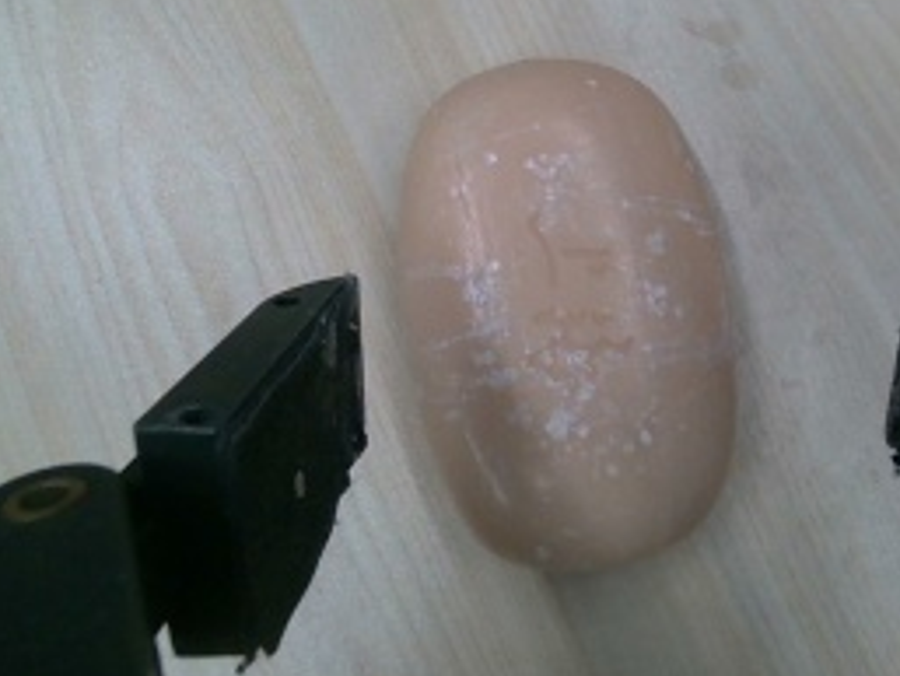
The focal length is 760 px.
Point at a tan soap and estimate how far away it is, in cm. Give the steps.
Location: (562, 239)
Edge pixels: (538, 60), (591, 569)
Size in pixels = √((591 - 538)² + (569 - 60)²) = 512 px
Physical size ≈ 9.1 cm
Distance = focal length × physical size / size in pixels = 760 × 9.1 / 512 = 13.5 cm
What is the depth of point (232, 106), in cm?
15.6
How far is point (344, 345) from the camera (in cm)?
9.1
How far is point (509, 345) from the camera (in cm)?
12.7
